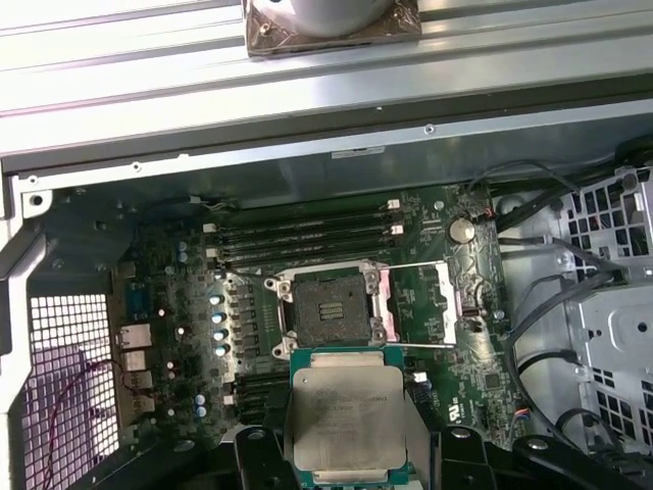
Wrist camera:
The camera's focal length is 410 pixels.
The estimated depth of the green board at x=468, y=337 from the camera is 12.8 in.
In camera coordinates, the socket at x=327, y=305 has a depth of 12.9 in.
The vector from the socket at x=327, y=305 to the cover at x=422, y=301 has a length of 3.1 in.
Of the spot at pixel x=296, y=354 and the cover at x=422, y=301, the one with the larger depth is the cover at x=422, y=301.
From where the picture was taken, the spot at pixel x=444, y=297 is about 12.9 in away.
